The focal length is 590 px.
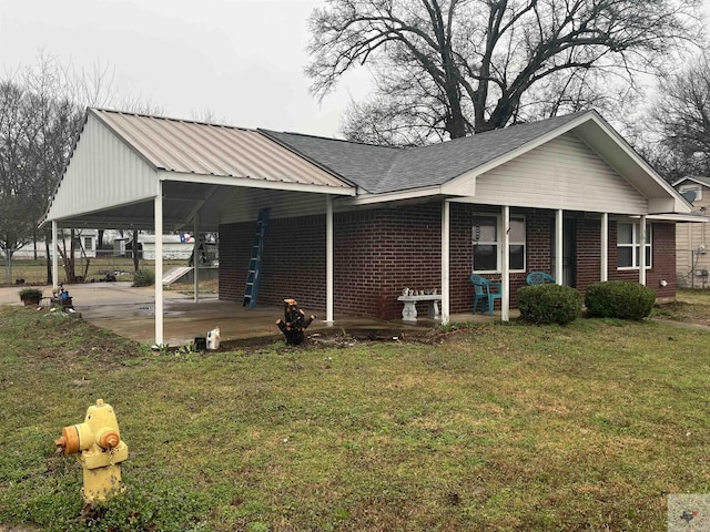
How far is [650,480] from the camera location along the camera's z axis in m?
3.80

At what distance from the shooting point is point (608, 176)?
1327 centimetres

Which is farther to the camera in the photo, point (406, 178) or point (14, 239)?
point (14, 239)

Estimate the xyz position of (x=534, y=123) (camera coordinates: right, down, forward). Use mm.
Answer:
(3764, -2995, 12438)

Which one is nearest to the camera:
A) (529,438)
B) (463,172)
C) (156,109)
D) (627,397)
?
(529,438)

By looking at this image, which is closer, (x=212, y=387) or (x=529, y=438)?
(x=529, y=438)

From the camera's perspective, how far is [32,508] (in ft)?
11.2

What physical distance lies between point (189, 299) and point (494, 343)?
11.0 meters

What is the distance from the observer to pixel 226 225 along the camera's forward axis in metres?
16.3

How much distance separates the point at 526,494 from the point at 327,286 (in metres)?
7.68

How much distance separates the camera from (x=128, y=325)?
1098 centimetres

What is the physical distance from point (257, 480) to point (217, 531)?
66 cm

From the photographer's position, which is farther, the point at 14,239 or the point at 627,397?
the point at 14,239

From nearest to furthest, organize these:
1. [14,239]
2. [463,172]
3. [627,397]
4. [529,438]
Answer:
[529,438], [627,397], [463,172], [14,239]

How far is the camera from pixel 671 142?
39.6 meters

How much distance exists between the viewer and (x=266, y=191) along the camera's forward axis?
14281 mm

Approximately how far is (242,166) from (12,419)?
549 cm

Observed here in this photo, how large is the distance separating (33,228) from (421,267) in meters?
23.2

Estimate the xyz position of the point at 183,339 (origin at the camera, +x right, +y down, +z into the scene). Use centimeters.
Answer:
(-262, 113, 905)

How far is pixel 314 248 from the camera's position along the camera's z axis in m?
12.9

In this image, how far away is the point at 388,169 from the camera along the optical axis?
12.8 m

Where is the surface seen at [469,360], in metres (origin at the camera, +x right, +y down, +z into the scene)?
(1.47, 1.22, 7.60)

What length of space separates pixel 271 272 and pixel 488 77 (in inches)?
868
